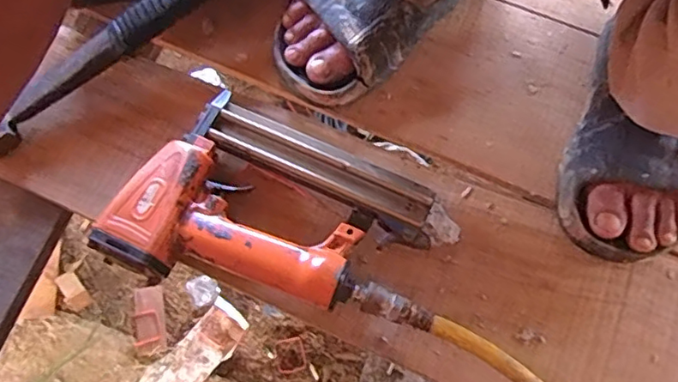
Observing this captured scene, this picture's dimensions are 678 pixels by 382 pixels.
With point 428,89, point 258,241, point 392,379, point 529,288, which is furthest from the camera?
point 392,379

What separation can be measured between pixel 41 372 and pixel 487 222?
1113mm

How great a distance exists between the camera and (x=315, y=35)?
1.735 ft

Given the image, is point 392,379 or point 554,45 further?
point 392,379

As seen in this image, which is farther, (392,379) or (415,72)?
(392,379)

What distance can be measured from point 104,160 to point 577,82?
1.483ft

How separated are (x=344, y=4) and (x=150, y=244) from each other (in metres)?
0.273

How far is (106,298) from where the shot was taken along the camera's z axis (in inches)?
52.85

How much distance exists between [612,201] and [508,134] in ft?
0.350

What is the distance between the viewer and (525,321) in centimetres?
48.1

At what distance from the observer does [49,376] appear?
1.202 m

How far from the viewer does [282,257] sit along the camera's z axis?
445 millimetres

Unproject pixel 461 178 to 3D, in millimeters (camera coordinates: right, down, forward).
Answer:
(110, -11, 524)

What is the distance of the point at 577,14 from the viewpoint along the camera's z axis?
598mm

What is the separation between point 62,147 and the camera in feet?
1.652

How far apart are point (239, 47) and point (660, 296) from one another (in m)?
0.438

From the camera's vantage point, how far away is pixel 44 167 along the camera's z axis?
0.499m

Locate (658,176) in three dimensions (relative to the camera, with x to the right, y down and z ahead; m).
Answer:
(0.259, -0.011, 0.480)

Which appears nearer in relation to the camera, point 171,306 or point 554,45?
point 554,45

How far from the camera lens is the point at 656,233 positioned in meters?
0.482

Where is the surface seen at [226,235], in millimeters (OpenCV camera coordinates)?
(-90, 36, 449)

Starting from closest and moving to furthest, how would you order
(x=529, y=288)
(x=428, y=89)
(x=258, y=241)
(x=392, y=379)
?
(x=258, y=241) → (x=529, y=288) → (x=428, y=89) → (x=392, y=379)

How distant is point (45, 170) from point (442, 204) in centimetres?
35.7
